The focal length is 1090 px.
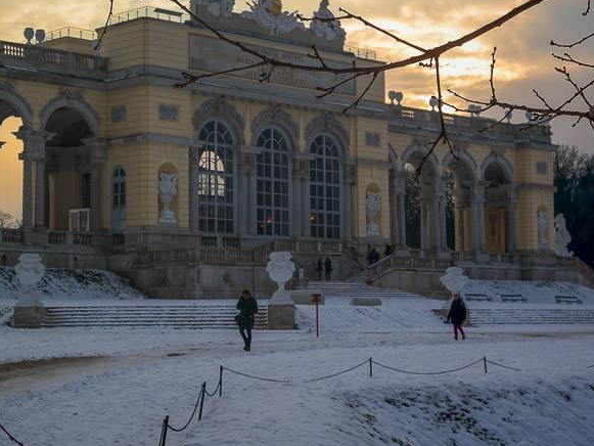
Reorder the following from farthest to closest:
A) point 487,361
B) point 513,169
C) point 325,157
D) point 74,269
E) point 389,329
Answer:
1. point 513,169
2. point 325,157
3. point 74,269
4. point 389,329
5. point 487,361

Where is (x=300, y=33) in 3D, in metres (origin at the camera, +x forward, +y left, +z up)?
(49.51, -0.14, 8.69)

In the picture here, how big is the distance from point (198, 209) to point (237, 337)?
58.6 feet

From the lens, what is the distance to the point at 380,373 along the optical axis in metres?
19.2

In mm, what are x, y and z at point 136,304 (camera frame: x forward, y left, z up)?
(34266, 5074, -2563)

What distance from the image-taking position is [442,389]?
18231 millimetres

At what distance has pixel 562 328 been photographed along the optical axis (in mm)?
38896

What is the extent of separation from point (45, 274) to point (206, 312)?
29.2 feet

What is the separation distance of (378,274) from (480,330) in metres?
11.6

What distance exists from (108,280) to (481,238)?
25171mm

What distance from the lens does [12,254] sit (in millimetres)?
41723

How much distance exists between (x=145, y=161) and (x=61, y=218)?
24.0ft

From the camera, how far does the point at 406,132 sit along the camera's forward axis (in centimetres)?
5793

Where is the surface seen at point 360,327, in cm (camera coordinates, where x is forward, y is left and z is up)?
(3371, -194, -322)

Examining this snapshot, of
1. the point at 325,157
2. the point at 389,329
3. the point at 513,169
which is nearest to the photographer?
the point at 389,329

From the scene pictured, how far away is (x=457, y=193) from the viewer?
6107cm

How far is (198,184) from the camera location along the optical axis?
46.2 metres

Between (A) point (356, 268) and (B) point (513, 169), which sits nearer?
(A) point (356, 268)

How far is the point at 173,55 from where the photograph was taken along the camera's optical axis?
4476 centimetres

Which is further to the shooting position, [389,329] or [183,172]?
[183,172]

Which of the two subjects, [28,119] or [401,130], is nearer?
[28,119]

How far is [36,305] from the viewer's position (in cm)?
2953

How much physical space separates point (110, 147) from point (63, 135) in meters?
4.57
